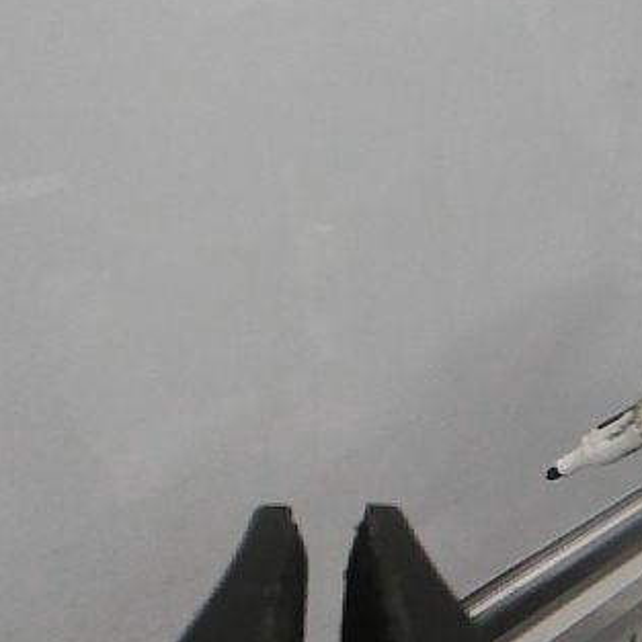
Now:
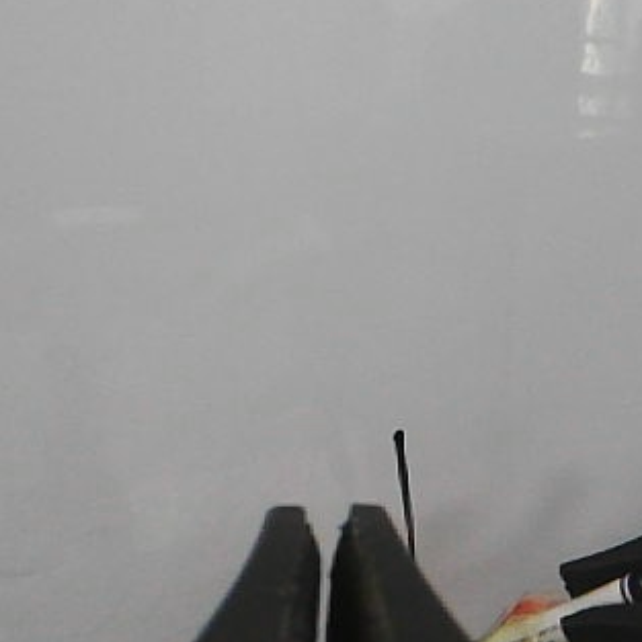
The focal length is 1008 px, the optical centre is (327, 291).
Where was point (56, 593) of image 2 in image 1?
[16, 620]
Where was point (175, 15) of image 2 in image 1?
[48, 10]
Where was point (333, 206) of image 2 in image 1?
[251, 184]
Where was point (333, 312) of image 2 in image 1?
[266, 292]
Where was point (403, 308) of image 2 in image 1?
[339, 275]
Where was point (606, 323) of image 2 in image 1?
[550, 252]
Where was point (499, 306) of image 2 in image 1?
[439, 255]
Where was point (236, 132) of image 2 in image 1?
[135, 125]
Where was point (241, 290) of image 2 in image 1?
[164, 287]
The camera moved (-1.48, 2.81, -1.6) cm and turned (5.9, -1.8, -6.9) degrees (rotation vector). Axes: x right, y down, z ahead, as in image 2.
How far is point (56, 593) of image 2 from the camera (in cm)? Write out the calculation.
In image 1: (16, 620)
Lens distortion: small
Corrected for the turn = (16, 620) rotated by (-5.9, 1.8, 6.9) degrees = (-5, 695)
Disparity in y = 695 - 593 = 102 px
Pixels from centre = 695 - 291 = 404 px
Depth = (focal length · move down - pixels from centre · move ahead) / disparity = (1008 · 2.81 - 404 · (-1.6)) / 102 = (2832.48 - (-646.4)) / 102 = 3478.88 / 102 = 34.1 cm
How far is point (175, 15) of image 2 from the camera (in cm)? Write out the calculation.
In image 1: (48, 10)
Lens distortion: small
Corrected for the turn = (48, 10) rotated by (-5.9, 1.8, 6.9) degrees = (116, 92)
Disparity in y = 92 - 15 = 77 px
Pixels from centre = 92 - 291 = -199 px
Depth = (focal length · move down - pixels from centre · move ahead) / disparity = (1008 · 2.81 - (-199) · (-1.6)) / 77 = (2832.48 - 318.4) / 77 = 2514.08 / 77 = 32.7 cm
